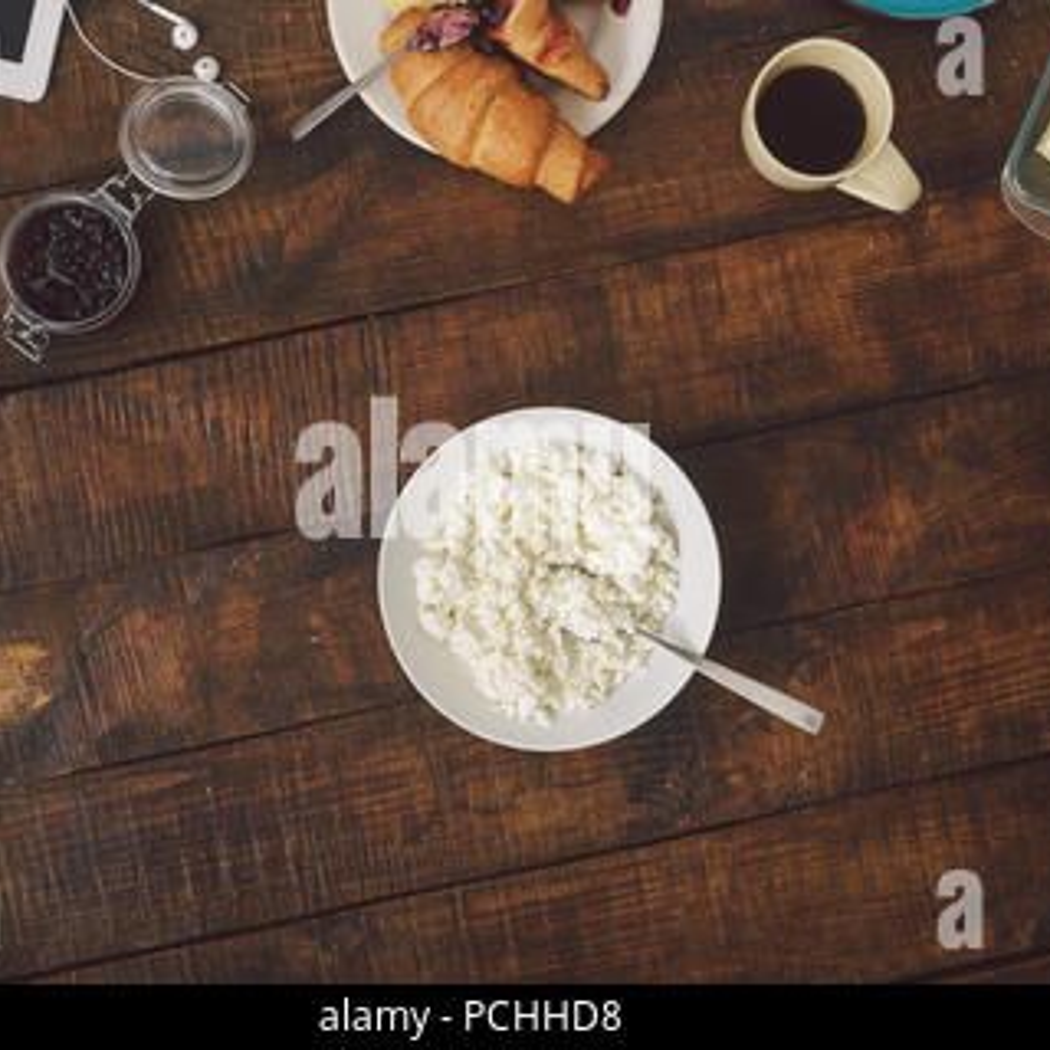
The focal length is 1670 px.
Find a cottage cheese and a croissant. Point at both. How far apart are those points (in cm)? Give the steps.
Cottage cheese: pixel (549, 575), depth ≈ 93.2 cm
Croissant: pixel (490, 116), depth ≈ 88.9 cm
Gap across the image ≈ 24.9 cm
Depth gap = 93.2 - 88.9 = 4.3 cm
Distance = √(gap across the image² + depth gap²) = √(24.9² + 4.3²) = 25.3 cm
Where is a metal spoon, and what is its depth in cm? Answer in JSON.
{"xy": [720, 674], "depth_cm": 91.8}
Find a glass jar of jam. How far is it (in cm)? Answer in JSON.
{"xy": [100, 224], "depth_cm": 93.4}
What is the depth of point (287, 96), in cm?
95.2
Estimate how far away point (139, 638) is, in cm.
95.7
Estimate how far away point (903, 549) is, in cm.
96.9
